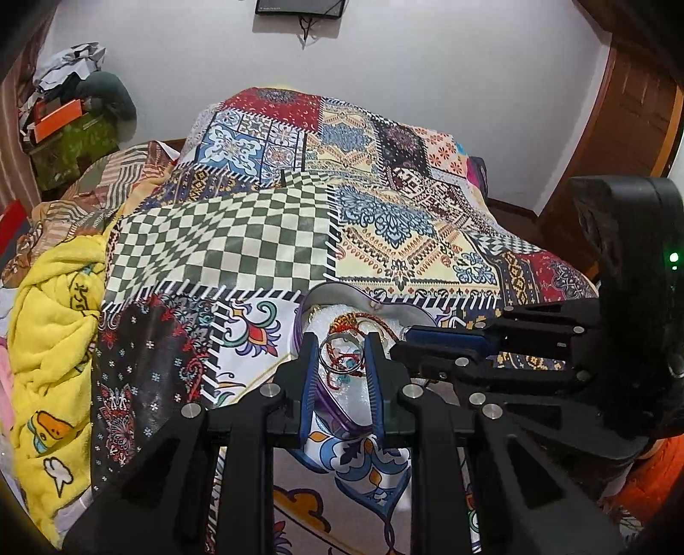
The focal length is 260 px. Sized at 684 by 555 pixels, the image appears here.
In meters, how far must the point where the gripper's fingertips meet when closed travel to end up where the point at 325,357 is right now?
0.030

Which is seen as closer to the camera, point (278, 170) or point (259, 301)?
point (259, 301)

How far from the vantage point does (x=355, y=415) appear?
0.432 feet

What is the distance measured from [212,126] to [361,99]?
1.030m

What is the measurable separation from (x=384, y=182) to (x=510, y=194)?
174.2 cm

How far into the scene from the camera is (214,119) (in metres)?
0.427

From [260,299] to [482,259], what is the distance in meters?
0.232

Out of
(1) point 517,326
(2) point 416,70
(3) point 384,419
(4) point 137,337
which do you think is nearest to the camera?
(3) point 384,419

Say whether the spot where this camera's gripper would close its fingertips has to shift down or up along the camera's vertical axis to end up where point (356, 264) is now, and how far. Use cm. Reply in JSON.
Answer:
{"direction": "up", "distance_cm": 4.4}

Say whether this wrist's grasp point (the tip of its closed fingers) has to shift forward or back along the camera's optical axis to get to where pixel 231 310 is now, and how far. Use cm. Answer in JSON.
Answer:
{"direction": "forward", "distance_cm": 4.8}

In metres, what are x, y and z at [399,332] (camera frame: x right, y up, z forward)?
(0.041, -0.042, 0.186)

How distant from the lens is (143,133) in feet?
3.350

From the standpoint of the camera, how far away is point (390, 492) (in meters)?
0.114

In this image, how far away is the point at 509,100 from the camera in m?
1.109

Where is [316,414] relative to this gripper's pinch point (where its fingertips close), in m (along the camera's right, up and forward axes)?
(-0.017, -0.053, 0.017)

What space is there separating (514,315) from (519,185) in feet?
6.810

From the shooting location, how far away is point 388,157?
559 mm

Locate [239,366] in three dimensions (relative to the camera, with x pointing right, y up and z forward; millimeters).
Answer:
(-67, -59, 153)

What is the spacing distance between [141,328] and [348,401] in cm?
16.5

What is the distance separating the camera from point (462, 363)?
112mm

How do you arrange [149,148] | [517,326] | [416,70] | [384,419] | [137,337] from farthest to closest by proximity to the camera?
[416,70], [149,148], [137,337], [517,326], [384,419]

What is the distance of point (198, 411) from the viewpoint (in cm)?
6.6

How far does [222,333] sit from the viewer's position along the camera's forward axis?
16.4 centimetres

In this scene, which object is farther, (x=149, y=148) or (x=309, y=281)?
(x=149, y=148)

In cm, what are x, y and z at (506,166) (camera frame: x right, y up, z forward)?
(116.1, 77.7, 149.2)

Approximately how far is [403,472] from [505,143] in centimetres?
190.9

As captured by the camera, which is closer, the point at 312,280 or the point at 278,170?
the point at 312,280
